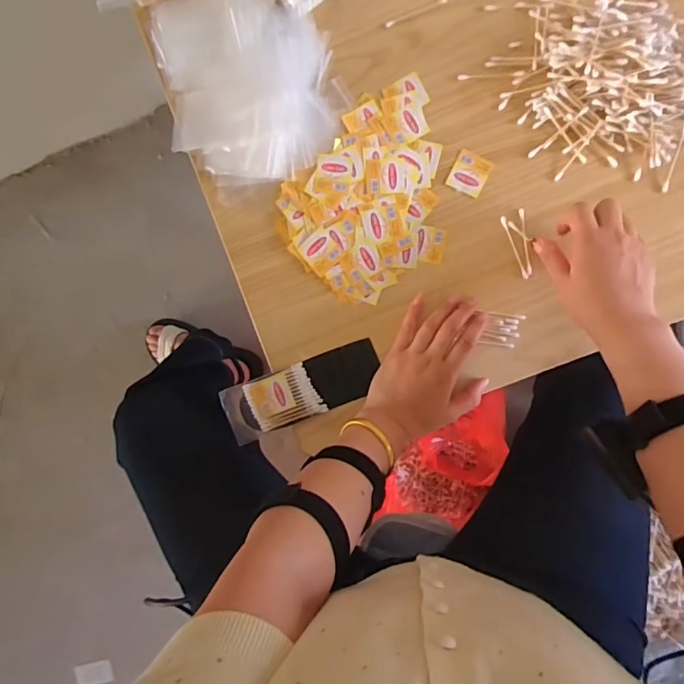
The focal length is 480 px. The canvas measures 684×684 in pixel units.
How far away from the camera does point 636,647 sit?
1.554 ft

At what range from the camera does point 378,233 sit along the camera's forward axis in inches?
20.62

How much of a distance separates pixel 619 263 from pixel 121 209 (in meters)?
1.002

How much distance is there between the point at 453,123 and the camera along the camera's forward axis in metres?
0.522

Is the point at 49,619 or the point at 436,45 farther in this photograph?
the point at 49,619

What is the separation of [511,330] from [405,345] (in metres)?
0.116

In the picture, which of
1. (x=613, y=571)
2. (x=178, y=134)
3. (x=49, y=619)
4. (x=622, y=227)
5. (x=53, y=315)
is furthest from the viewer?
(x=49, y=619)

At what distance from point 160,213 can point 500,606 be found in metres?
1.034

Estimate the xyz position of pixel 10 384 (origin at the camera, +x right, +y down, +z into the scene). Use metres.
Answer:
(-0.751, 0.095, 1.079)

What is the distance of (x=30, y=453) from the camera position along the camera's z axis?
1136mm

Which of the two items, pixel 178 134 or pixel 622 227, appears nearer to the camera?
pixel 622 227

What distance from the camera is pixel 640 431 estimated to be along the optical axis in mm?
376

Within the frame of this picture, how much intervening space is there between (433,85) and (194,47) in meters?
0.264

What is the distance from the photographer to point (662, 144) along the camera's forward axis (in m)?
0.488

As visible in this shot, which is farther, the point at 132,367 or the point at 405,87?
the point at 132,367

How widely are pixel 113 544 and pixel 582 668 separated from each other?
4.525 feet

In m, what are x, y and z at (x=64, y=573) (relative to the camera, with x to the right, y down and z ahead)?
(-0.740, 0.618, 1.272)

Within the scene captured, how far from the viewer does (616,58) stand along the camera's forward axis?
18.33 inches

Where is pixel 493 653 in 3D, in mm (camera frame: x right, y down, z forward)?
(80, 164, 252)

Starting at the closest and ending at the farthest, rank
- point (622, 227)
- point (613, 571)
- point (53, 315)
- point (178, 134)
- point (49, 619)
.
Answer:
point (622, 227) → point (613, 571) → point (178, 134) → point (53, 315) → point (49, 619)

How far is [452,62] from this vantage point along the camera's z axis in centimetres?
52.3

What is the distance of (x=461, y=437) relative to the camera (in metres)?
0.869

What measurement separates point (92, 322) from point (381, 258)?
0.800 m
